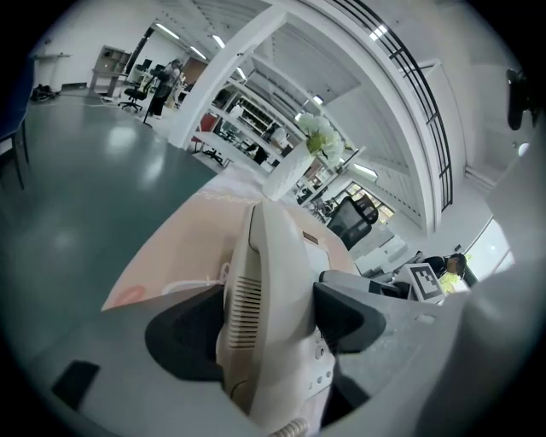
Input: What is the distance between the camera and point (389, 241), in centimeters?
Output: about 260.4 cm
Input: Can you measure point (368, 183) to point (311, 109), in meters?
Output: about 4.421 m
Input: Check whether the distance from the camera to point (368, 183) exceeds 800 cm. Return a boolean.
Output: false
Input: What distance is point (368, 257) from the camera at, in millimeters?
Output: about 2881 mm
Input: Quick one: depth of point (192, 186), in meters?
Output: about 1.196 m
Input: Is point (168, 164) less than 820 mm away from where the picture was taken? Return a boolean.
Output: false
